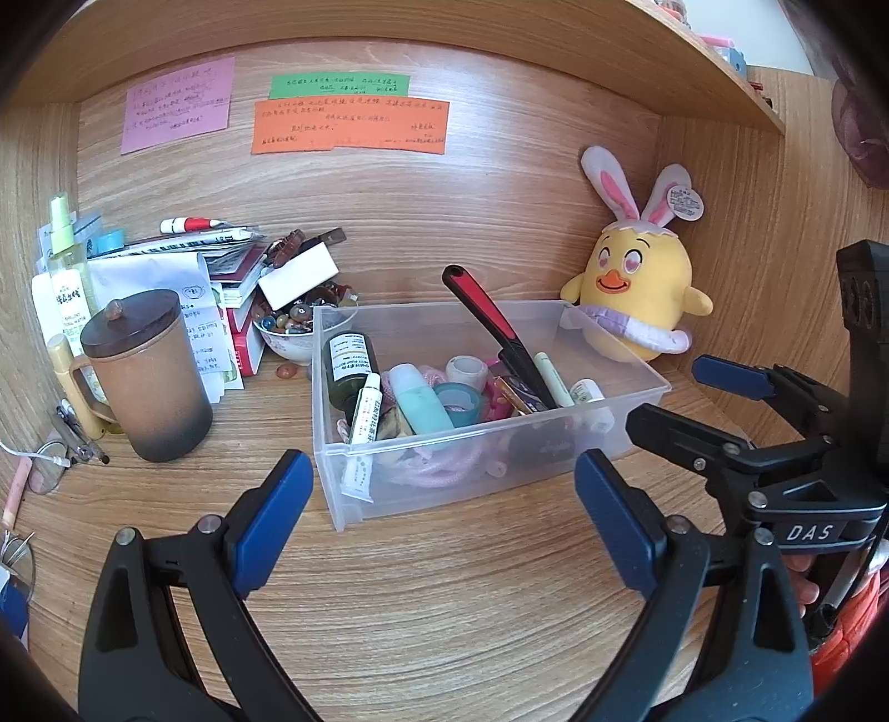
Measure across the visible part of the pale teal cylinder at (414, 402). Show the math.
Real size ≈ 2.4 cm
Edges: (401, 411), (433, 391)
Size in pixels = sqrt((433 - 401)^2 + (411 - 391)^2) = 38 px
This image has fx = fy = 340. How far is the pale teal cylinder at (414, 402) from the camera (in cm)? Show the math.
Depth = focal length * real size / size in pixels = 340 * 2.4 / 38 = 21.5 cm
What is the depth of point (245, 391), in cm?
28.5
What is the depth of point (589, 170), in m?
0.360
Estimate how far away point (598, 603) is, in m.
0.152
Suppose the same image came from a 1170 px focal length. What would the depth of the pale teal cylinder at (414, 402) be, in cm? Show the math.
Depth = focal length * real size / size in pixels = 1170 * 2.4 / 38 = 73.9 cm
